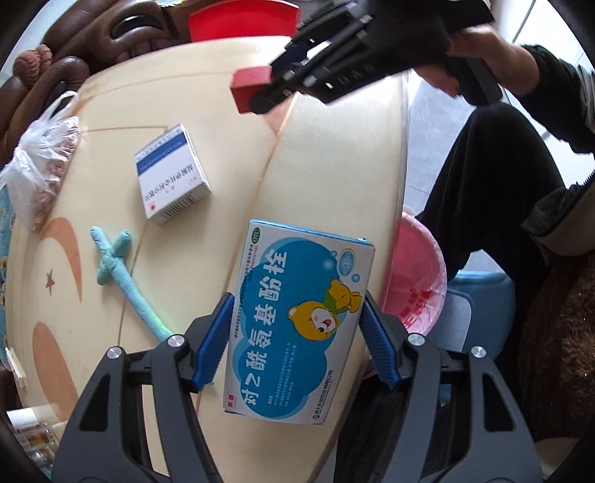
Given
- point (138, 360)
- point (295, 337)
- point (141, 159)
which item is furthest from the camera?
point (141, 159)

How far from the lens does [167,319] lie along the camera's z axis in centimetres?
16.4

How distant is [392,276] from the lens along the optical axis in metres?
0.53

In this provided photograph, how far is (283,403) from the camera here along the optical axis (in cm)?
9.7

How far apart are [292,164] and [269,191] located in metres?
0.03

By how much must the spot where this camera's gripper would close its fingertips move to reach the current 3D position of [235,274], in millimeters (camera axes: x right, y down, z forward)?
(-48, -8, 42)

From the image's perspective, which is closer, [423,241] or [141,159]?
[141,159]

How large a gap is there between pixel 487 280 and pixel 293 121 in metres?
0.53

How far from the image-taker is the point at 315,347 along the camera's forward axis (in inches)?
3.95

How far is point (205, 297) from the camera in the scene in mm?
168

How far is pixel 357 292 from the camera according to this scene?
0.10 meters

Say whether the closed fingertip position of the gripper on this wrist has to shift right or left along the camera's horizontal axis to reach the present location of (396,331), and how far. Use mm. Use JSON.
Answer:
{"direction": "right", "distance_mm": 40}

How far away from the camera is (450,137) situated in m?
0.73

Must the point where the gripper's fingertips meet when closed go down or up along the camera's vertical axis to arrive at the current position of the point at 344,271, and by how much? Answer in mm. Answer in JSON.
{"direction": "up", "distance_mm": 20}

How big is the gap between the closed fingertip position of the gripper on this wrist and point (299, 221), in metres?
0.07

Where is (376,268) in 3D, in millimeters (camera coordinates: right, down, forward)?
(61, 23, 170)

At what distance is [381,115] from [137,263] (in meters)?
0.29

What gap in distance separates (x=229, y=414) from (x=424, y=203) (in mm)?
752

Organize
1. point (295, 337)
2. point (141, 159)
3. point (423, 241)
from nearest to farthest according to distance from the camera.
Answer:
point (295, 337) < point (141, 159) < point (423, 241)

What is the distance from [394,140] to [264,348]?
211 mm

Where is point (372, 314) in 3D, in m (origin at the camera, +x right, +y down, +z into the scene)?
(0.033, 0.033, 0.093)

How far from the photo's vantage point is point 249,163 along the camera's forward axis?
0.639ft

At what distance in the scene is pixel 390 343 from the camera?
0.244ft

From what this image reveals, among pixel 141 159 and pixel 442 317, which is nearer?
pixel 141 159

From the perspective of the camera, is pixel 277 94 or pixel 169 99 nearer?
pixel 277 94

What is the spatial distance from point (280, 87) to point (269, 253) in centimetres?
11.1

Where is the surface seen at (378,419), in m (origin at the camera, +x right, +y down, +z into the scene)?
(0.141, 0.317, 0.291)
